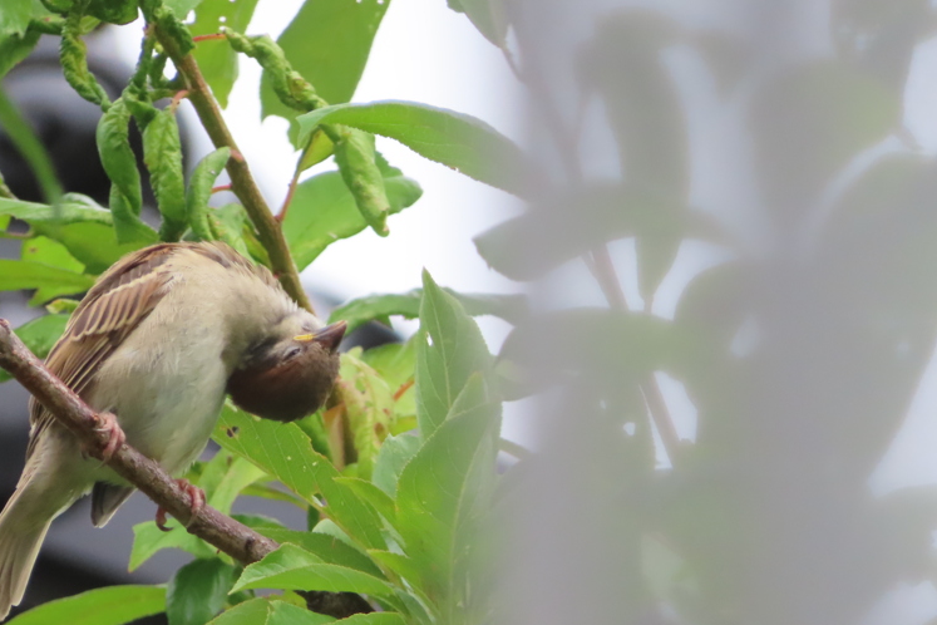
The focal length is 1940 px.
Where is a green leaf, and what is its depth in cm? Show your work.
Location: (645, 129)
Opposite edges: (622, 9), (650, 296)
Span in pixels = √((650 - 622)² + (296 - 9)²) = 288 px
True span ≈ 6.3 cm
Depth = focal length · true span / span in pixels = 1940 · 6.3 / 288 = 42.4 cm
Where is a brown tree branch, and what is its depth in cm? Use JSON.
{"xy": [50, 384], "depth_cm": 59.7}
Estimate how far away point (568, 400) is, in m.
0.432
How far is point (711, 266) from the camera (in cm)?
42.0
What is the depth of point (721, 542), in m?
0.424
